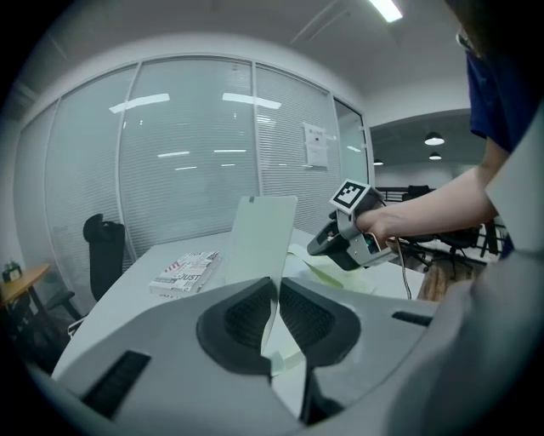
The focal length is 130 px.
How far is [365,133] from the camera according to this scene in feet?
5.859

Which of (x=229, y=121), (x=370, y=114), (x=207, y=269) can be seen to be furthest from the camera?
(x=370, y=114)

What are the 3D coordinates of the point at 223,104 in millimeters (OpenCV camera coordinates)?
(-415, -904, 802)

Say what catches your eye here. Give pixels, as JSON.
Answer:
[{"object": "thin cover", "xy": [260, 238]}]

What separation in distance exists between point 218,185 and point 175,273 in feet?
2.273

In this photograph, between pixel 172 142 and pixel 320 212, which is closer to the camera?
pixel 172 142

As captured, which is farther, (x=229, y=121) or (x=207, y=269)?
(x=229, y=121)

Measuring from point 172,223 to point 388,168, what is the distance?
5.432 meters

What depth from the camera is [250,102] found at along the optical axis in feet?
2.931

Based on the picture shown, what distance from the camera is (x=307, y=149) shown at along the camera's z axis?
1223 millimetres

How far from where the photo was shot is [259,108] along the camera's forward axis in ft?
3.089

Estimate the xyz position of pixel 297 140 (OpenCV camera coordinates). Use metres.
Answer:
(0.223, -0.744, 1.156)

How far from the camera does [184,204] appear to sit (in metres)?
0.802

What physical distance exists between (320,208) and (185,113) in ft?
5.074

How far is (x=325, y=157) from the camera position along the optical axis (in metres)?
1.347

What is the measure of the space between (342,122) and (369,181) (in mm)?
1122

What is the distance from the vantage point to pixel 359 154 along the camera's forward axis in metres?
1.810

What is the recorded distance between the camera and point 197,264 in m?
0.422
